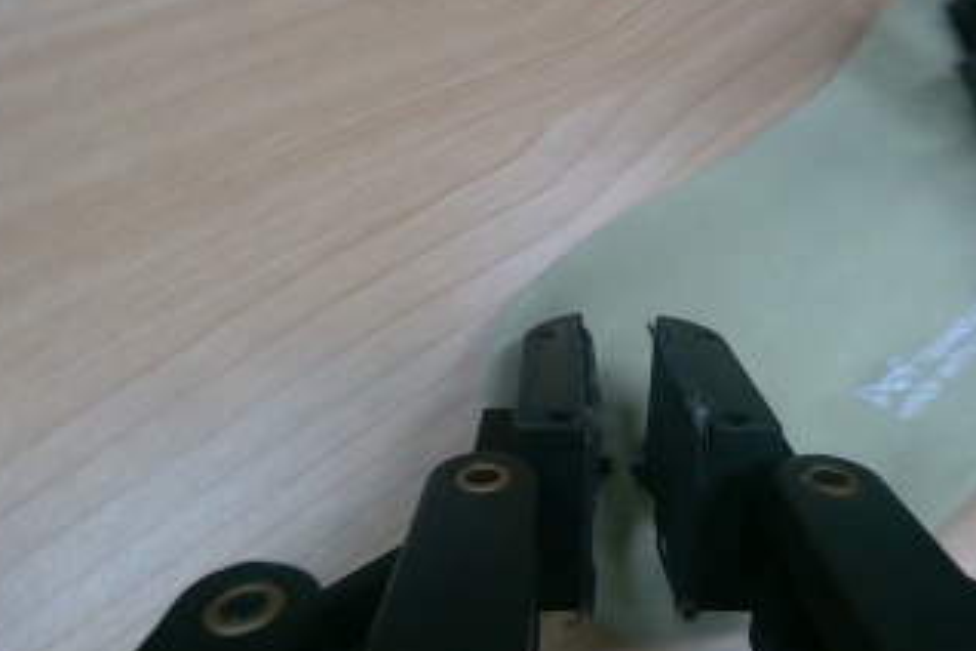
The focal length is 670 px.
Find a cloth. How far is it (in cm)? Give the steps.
Position in the image: (910, 262)
Edge pixels: (714, 169), (968, 493)
Apparent span = √((968 − 714)² + (493 − 169)²) = 412 px
Actual span ≈ 7.5 cm
Distance = focal length × actual span ÷ apparent span = 670 × 7.5 ÷ 412 = 12.2 cm
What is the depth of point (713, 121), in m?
0.150
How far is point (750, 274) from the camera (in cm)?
11.7
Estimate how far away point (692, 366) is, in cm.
8.5
